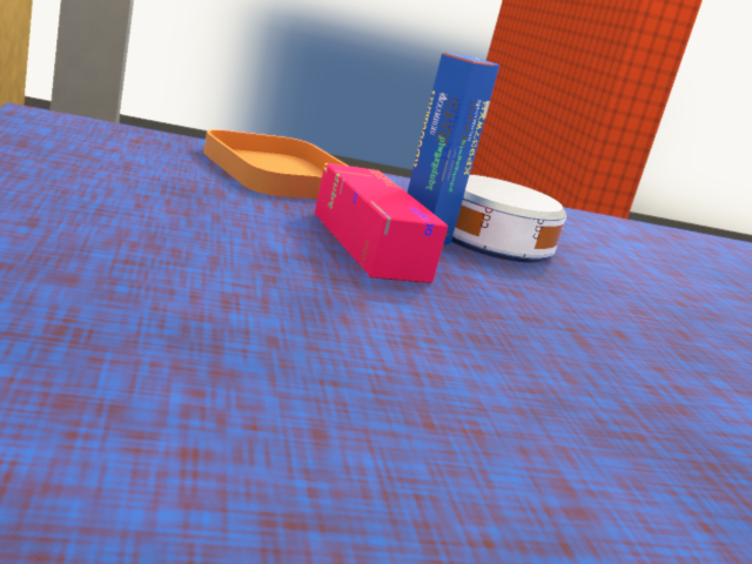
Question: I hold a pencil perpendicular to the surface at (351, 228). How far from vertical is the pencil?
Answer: 90°.

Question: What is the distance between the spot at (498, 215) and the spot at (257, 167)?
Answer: 0.159 meters.

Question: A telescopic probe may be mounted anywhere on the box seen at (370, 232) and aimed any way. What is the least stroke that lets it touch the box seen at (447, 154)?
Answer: 0.007 meters.

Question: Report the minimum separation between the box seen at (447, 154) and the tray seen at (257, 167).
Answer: 0.064 meters.

